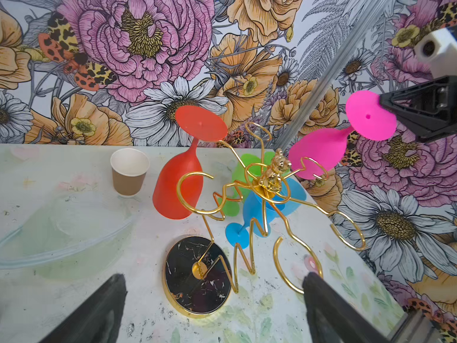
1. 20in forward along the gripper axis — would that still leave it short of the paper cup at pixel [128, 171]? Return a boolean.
false
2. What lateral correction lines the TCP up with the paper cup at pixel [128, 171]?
left: 20.1cm
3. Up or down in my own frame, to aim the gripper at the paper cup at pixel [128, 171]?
down
